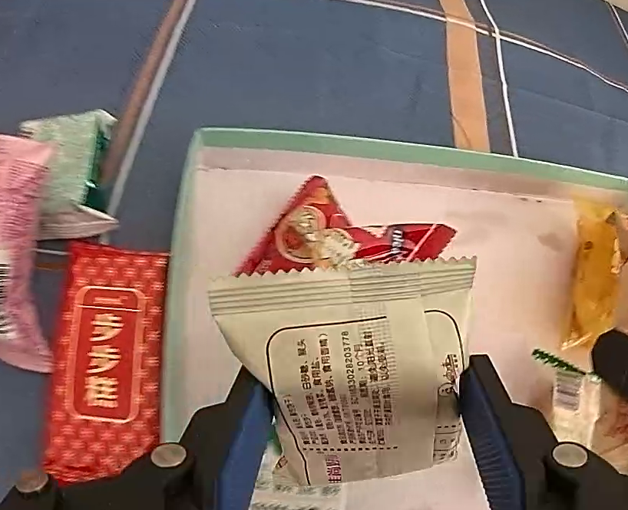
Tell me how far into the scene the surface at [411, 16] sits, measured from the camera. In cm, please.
33.1 cm

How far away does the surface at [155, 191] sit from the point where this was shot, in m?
0.239 m

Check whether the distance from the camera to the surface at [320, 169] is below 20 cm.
no

